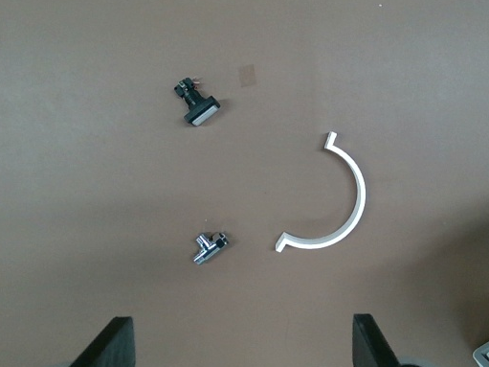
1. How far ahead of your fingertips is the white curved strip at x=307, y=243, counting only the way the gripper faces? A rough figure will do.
39 cm
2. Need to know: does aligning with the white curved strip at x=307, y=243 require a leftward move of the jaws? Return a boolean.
false
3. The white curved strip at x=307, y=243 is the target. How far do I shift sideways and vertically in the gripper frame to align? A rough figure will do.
7 cm right and 6 cm down
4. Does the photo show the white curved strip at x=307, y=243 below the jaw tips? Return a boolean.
false
